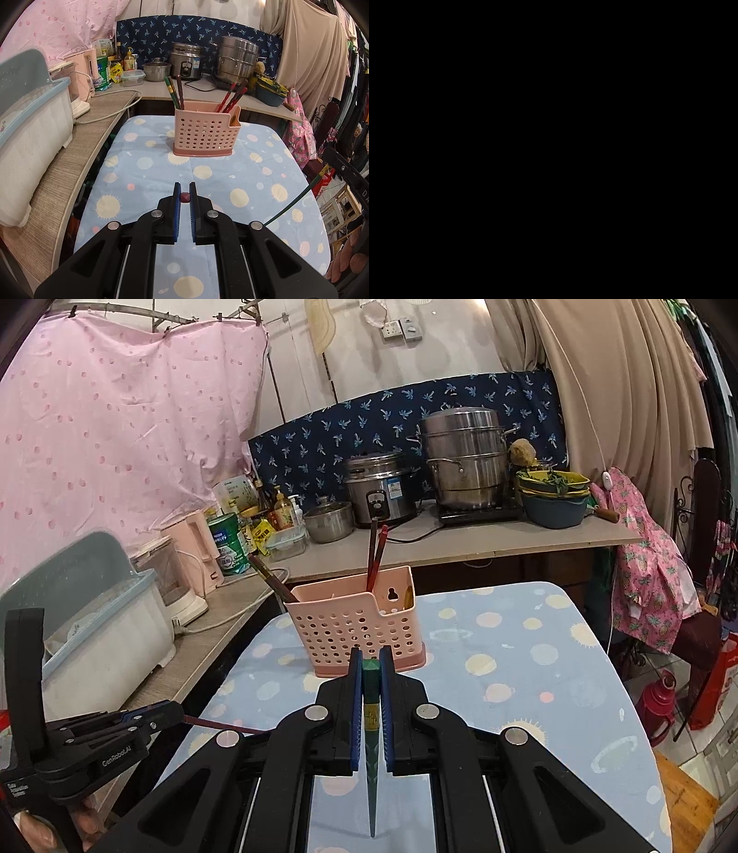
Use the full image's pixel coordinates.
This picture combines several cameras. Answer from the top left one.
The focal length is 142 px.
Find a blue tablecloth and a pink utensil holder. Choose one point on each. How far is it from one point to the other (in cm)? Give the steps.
Blue tablecloth: at (254, 165), depth ≈ 40.4 cm
Pink utensil holder: at (205, 133), depth ≈ 36.8 cm
Difference across the image ≈ 18.6 cm
Depth difference = 40.4 - 36.8 = 3.6 cm
Straight-line distance = √(difference across the image² + depth difference²) = √(18.6² + 3.6²) = 18.9 cm
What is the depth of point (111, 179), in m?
0.326
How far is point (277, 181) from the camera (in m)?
0.360
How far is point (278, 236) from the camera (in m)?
0.237
